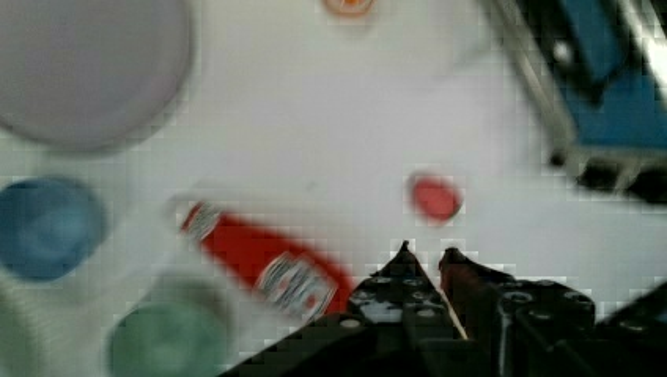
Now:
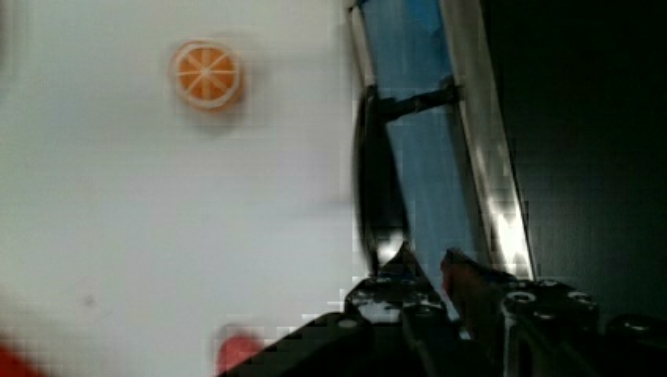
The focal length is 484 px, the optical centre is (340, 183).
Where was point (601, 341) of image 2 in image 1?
on the gripper
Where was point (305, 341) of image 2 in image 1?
on the gripper
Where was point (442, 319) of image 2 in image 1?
on the gripper
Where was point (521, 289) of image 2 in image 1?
on the gripper
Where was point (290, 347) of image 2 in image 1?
on the gripper
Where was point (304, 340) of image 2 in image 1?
on the gripper
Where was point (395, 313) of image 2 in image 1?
on the gripper
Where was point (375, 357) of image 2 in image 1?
on the gripper
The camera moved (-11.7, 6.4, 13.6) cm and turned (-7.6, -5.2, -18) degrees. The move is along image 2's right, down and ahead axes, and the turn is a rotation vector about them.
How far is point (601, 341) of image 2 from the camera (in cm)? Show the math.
Match in image 1: it moves with the camera, so can't triangulate
Depth by eye ≈ 8.8 cm
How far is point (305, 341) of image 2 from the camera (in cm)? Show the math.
Match in image 1: it moves with the camera, so can't triangulate
Depth by eye ≈ 9.9 cm
